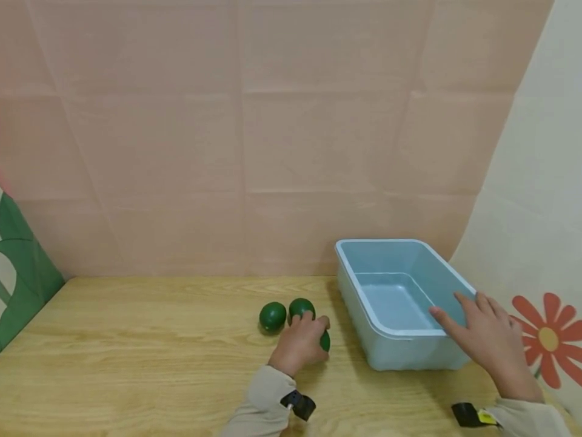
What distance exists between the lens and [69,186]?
0.579 metres

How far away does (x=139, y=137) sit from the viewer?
0.532m

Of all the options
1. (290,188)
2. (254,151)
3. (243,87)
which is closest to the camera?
(243,87)

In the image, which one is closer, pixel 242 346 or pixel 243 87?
pixel 243 87

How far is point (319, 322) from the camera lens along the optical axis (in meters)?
0.502

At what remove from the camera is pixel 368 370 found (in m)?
0.548

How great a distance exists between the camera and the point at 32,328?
1.814 feet

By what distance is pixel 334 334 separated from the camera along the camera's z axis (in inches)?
24.31

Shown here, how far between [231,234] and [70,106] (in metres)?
0.429

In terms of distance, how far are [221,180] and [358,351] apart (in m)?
0.472

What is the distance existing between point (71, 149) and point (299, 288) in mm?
622

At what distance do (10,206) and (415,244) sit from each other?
2.916 feet

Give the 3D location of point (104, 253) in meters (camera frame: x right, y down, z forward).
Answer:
(-0.478, 0.101, 0.690)

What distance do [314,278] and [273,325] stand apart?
0.234 metres

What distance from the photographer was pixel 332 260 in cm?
79.1

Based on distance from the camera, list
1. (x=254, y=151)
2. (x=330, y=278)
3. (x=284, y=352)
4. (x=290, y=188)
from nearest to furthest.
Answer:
(x=284, y=352) < (x=254, y=151) < (x=290, y=188) < (x=330, y=278)

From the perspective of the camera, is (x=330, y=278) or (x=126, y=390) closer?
(x=126, y=390)

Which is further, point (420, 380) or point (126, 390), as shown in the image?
point (420, 380)

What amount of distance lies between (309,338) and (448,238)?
0.537 metres

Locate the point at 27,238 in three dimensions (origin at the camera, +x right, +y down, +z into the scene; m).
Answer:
(-0.597, 0.050, 0.589)

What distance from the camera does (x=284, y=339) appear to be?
460 mm

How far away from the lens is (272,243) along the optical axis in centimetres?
72.4

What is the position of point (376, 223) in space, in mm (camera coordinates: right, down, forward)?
(206, 15, 736)
